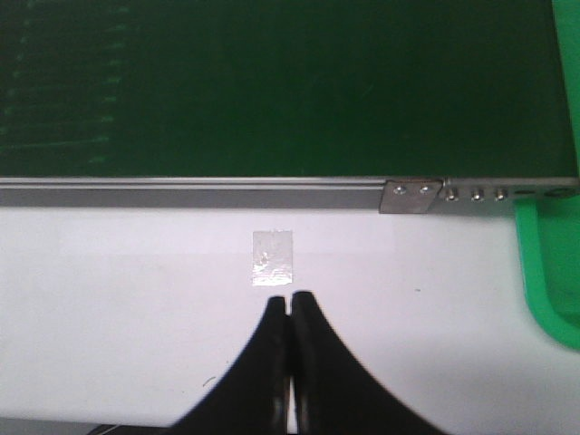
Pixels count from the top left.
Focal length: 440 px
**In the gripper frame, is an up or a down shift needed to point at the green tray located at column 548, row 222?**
down

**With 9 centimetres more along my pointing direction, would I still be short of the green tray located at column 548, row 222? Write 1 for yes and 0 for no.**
1

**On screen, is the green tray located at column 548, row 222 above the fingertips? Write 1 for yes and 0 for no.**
1

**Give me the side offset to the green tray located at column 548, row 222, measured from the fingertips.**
right 18.1 centimetres

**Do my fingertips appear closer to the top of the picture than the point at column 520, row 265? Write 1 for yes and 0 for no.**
0

